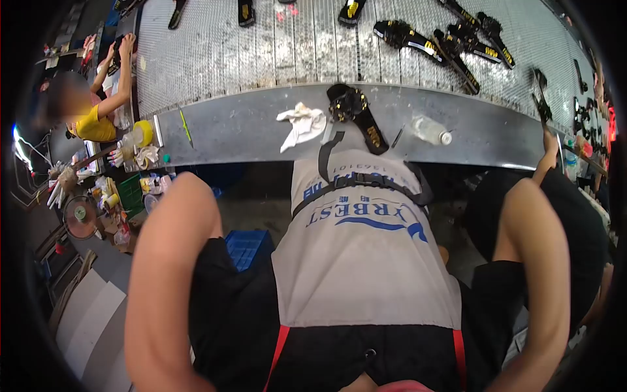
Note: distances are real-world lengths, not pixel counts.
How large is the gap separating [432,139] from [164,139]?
99.9cm

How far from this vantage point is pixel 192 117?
24.61 inches

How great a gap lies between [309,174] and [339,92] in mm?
266

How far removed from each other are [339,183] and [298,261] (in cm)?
15.4

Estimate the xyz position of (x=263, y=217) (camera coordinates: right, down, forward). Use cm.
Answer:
(-48.2, 26.2, 172.4)

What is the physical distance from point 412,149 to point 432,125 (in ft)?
0.49

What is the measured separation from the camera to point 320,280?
0.19 m

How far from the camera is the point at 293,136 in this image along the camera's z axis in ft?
1.99

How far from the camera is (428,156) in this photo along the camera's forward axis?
0.59 meters

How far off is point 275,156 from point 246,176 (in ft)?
3.02

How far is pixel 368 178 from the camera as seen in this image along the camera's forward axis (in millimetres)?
320

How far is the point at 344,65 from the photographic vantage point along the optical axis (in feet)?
1.75

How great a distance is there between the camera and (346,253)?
21.2 cm

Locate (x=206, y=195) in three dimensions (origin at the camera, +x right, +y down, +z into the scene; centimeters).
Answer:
(-13.5, 0.9, 21.7)

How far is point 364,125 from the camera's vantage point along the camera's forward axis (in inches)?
21.68

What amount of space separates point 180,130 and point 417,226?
853 mm

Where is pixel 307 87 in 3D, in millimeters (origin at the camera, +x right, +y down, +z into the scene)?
(-29, -300, 550)

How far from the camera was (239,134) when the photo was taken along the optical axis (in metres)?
0.63
